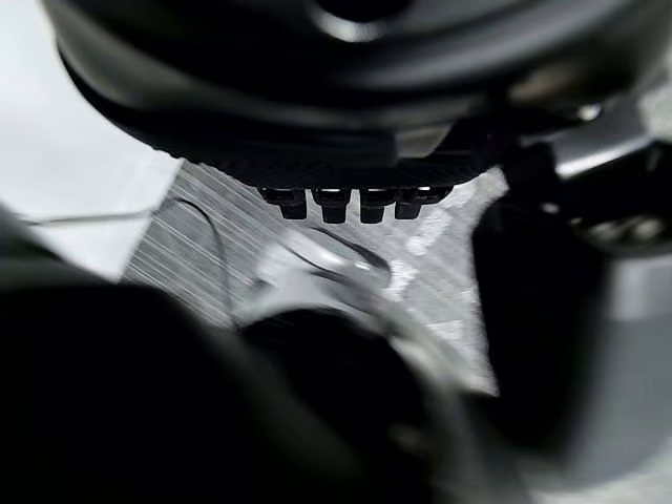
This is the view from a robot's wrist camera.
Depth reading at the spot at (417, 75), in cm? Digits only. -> 3.8
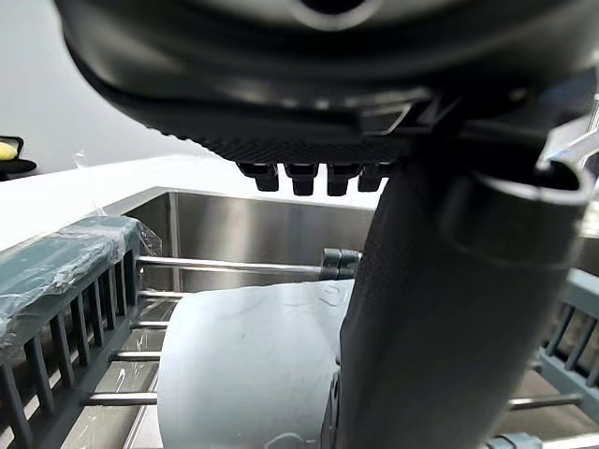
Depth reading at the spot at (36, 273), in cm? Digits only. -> 9.1
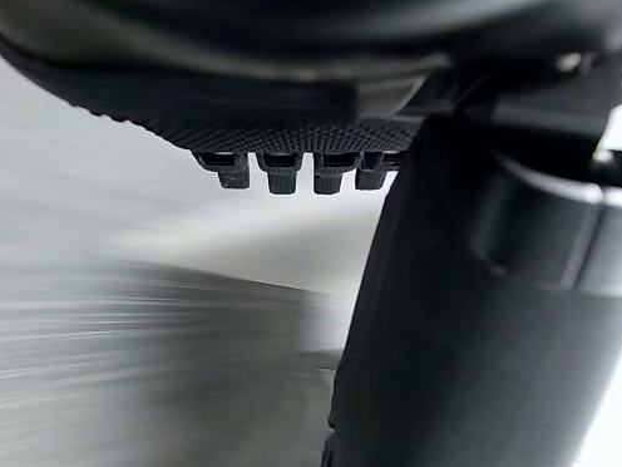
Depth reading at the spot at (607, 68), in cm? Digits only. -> 5.4
